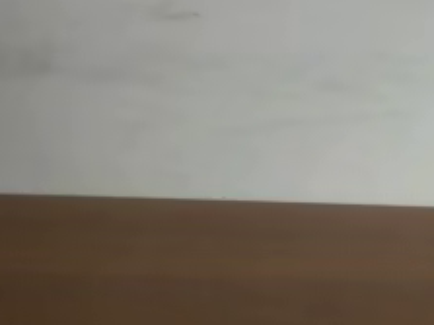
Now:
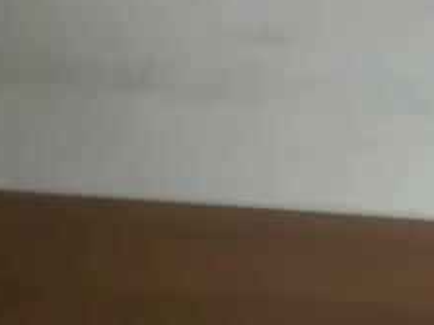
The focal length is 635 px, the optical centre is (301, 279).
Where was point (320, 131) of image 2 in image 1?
[234, 115]
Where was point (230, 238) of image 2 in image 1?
[143, 228]
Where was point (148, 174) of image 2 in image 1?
[52, 168]
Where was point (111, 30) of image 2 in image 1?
[3, 8]
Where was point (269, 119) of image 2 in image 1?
[180, 103]
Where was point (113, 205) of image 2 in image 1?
[13, 202]
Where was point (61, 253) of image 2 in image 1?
out of view
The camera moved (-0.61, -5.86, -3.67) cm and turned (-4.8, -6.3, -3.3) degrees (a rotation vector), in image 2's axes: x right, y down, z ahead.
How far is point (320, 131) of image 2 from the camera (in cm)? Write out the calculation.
In image 1: (234, 115)
Lens distortion: small
Without the rotation = (234, 115) rotated by (4.8, 6.3, 3.3) degrees = (315, 56)
Parallax in y = 56 − 131 = -75 px
Pixels from centre = 56 − 279 = -223 px
Depth = (focal length × move down − pixels from centre × move ahead) / parallax = (635 × (-5.86) − (-223) × (-3.67)) / (-75) = (-3721.1 − 818.41) / (-75) = -4539.51 / (-75) = 60.5 cm
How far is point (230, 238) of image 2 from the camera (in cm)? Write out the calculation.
In image 1: (143, 228)
Lens distortion: small
Without the rotation = (143, 228) rotated by (4.8, 6.3, 3.3) degrees = (219, 169)
Parallax in y = 169 − 238 = -69 px
Pixels from centre = 169 − 279 = -110 px
Depth = (focal length × move down − pixels from centre × move ahead) / parallax = (635 × (-5.86) − (-110) × (-3.67)) / (-69) = (-3721.1 − 403.7) / (-69) = -4124.8 / (-69) = 59.8 cm
